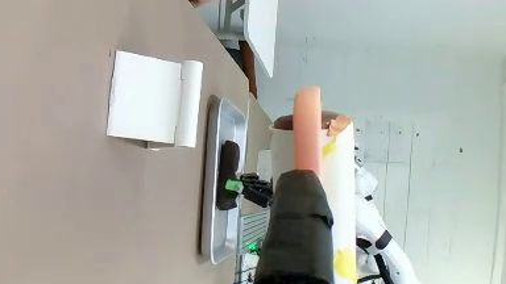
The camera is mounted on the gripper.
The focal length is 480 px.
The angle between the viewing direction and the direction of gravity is 80°.
